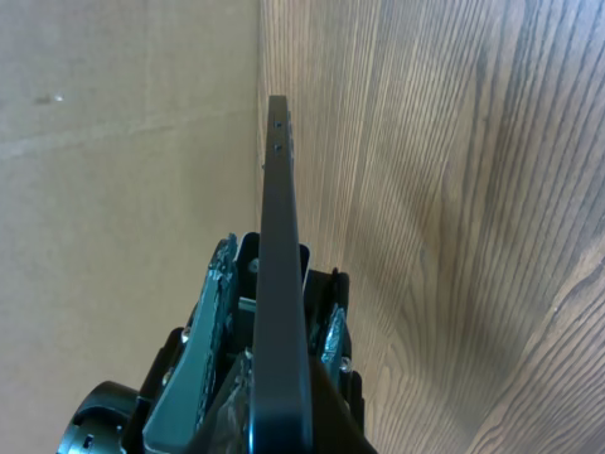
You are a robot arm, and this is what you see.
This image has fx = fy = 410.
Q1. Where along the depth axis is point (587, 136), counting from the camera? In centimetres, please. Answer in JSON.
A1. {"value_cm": 27.6}

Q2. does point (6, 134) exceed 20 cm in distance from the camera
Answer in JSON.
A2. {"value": true}

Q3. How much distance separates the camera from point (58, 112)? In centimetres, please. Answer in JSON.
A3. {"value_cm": 35.8}

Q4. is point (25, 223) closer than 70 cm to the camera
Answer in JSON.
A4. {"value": true}

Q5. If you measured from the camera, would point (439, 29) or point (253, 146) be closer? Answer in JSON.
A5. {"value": "point (439, 29)"}

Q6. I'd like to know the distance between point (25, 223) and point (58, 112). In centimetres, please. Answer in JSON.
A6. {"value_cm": 11.2}

